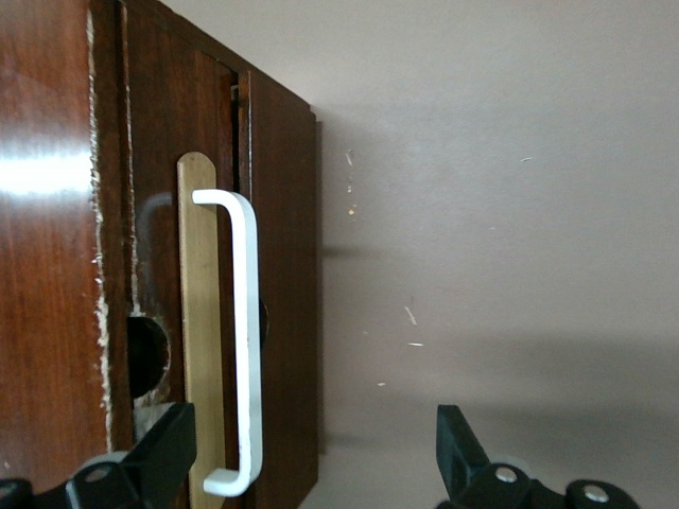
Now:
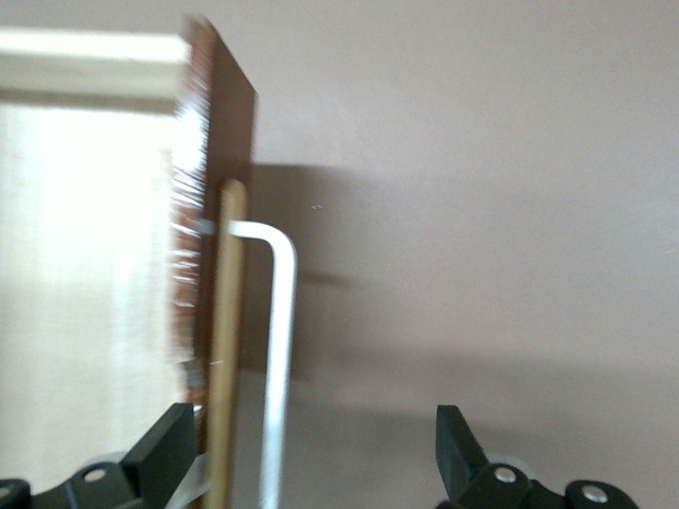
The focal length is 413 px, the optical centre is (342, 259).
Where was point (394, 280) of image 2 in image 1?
[639, 229]
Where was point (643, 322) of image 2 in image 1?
out of view
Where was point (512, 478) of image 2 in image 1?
on the gripper
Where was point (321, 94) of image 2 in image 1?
[525, 30]
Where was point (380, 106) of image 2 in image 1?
[603, 27]
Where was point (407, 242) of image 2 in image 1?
[654, 182]
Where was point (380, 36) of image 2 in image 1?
out of view
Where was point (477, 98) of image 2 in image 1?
out of view
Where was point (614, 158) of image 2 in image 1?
out of view
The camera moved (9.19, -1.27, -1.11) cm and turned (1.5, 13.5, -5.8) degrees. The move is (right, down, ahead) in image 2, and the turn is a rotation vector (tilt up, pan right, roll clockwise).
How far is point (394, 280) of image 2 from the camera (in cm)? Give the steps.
Match in image 1: (639, 229)
Lens distortion: small
Without the rotation = (639, 229) rotated by (-1.5, -13.5, 5.8) degrees = (511, 265)
Shift in x = 511 - 394 = 117 px
Pixels from centre = 511 - 342 = 169 px
Depth = (focal length * move right - pixels from centre * move ahead) / shift = (413 * 9.19 - 169 * (-1.11)) / 117 = (3795.47 - (-187.59)) / 117 = 3983.06 / 117 = 34.0 cm
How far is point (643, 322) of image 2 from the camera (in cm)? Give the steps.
Match in image 1: out of view, so can't triangulate
Depth by eye ~ 30.6 cm
